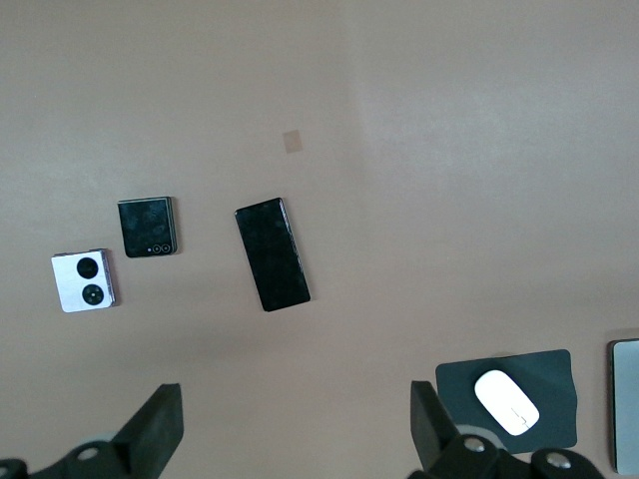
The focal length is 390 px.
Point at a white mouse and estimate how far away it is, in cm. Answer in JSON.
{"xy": [506, 401], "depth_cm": 57.4}
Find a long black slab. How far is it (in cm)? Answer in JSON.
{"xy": [272, 253], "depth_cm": 56.3}
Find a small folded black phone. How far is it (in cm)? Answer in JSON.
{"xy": [147, 227], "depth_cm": 55.4}
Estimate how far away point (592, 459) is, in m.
0.601
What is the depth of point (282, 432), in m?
0.598
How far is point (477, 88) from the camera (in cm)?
54.1
